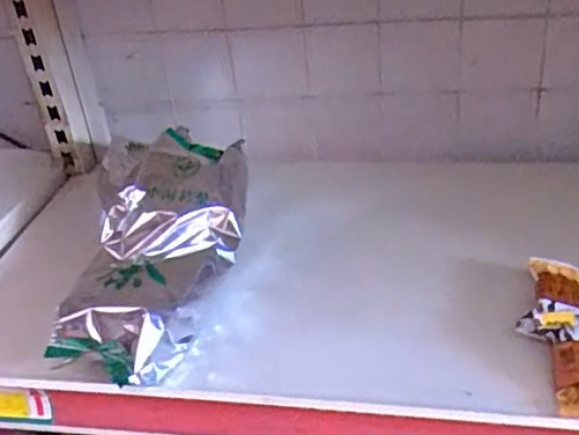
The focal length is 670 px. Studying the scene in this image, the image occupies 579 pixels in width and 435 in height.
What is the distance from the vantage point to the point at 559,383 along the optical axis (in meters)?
0.376

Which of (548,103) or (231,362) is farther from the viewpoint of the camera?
(548,103)

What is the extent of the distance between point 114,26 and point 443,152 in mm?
328

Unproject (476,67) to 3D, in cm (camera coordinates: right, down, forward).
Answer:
(16.3, -13.1, 58.6)

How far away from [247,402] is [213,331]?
75mm

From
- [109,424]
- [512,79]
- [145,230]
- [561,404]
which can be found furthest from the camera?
[512,79]

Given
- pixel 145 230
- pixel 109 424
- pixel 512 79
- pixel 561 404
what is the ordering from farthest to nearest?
pixel 512 79, pixel 145 230, pixel 109 424, pixel 561 404

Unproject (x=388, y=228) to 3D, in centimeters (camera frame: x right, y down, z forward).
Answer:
(7.9, 0.9, 53.5)

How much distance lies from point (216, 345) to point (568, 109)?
1.208 feet

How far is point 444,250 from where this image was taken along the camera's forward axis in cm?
50.4

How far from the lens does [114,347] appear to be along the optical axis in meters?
0.414

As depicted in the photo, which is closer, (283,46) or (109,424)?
(109,424)

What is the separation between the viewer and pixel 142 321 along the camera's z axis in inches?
16.03

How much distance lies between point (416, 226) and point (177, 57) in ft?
0.976

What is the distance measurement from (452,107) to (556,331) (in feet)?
0.889

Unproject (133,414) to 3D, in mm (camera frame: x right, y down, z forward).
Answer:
(-95, 120, 413)

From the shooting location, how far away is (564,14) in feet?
1.798

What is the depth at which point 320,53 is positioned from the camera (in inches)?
24.07

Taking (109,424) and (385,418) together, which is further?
(109,424)

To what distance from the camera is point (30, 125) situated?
0.711 metres

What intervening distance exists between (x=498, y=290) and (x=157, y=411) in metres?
0.235

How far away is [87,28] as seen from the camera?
62.6 centimetres

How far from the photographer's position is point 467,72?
0.588 m
